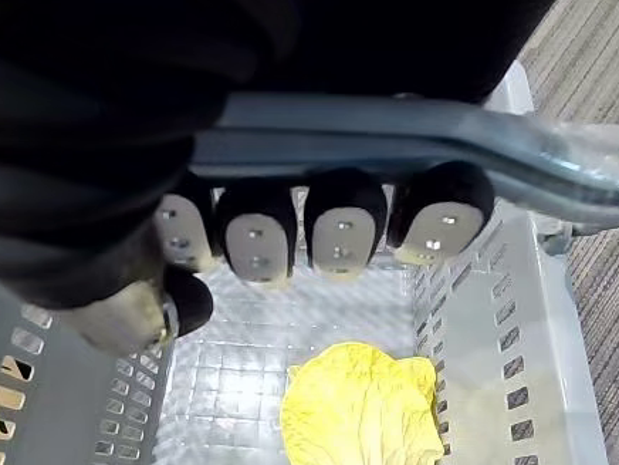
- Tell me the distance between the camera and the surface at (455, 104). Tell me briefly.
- Maybe 0.079 m.
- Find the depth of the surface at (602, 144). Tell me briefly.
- Roughly 0.082 m.
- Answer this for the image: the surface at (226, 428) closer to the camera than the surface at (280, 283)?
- No.
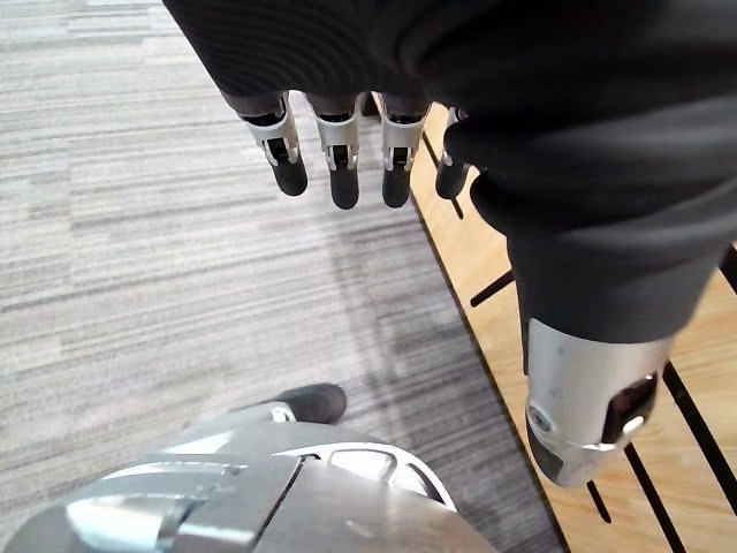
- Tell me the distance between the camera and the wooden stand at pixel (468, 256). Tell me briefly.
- Maybe 0.562 m.
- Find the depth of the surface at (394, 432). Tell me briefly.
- Roughly 0.595 m.
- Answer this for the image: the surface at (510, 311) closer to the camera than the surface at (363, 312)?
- Yes.
